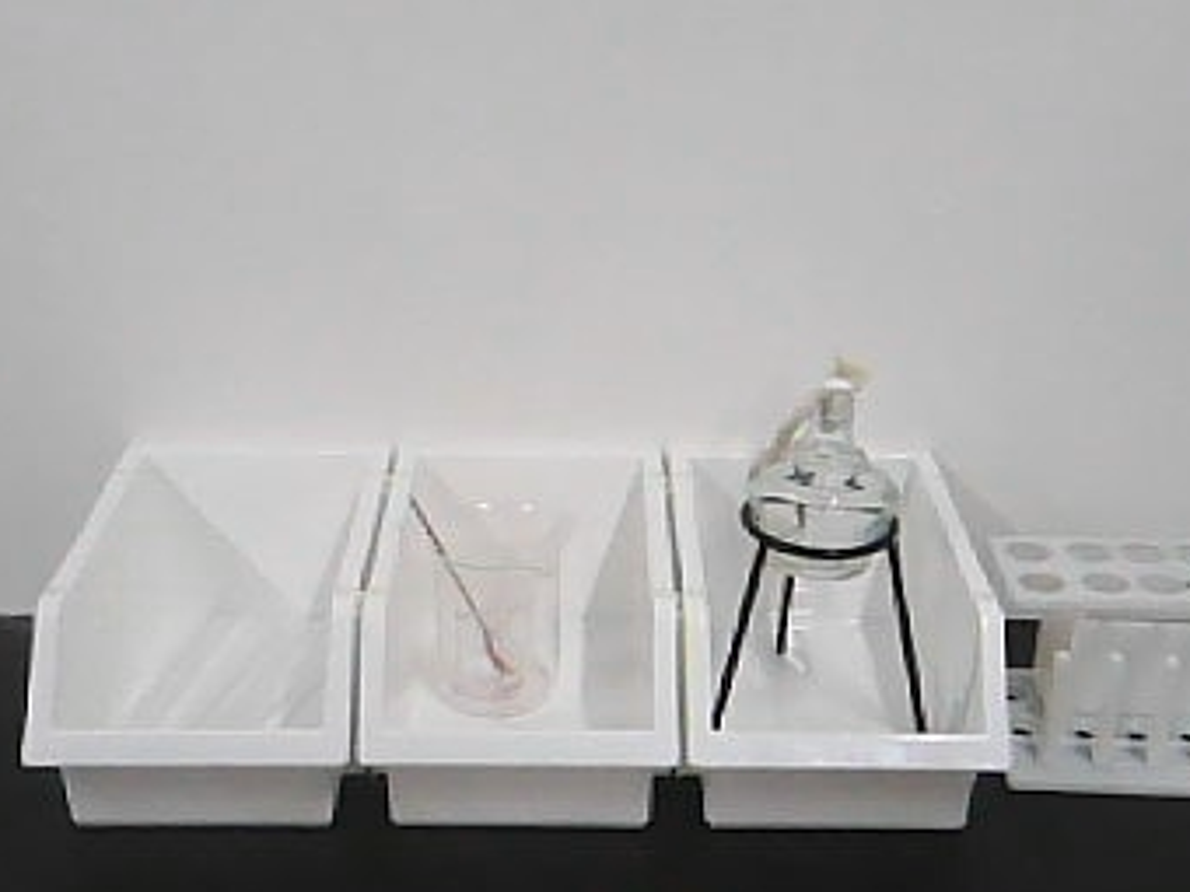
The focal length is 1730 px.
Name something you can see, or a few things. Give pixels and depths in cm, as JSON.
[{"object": "glass beaker in bin", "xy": [495, 554], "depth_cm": 101.5}, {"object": "white test tube rack", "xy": [1181, 666], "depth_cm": 93.3}]
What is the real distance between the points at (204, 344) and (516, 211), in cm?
19.3
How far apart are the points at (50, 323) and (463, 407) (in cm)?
23.8
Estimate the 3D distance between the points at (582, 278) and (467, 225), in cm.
7.1
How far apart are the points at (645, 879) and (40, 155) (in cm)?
50.1
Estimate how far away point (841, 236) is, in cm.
94.9
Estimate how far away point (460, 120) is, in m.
0.929
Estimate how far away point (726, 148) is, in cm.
93.0
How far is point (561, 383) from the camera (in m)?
0.995
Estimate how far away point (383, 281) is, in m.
0.964
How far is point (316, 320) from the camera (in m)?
0.980
